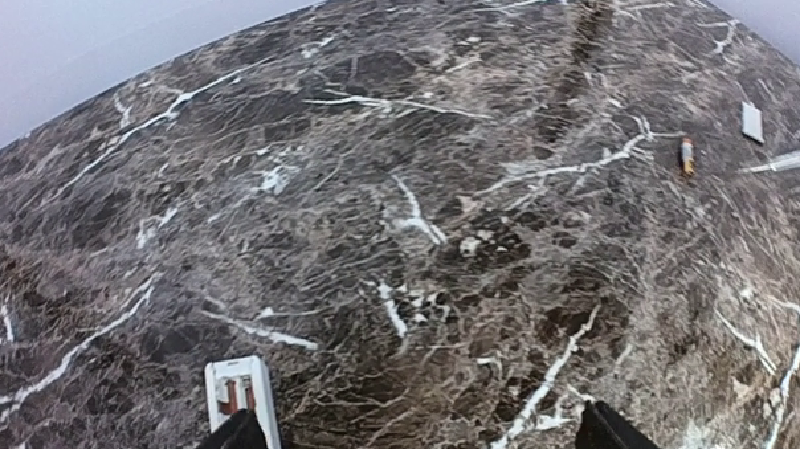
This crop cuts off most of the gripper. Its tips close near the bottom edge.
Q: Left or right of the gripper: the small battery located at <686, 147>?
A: right
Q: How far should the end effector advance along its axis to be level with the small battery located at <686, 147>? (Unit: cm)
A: 28.7
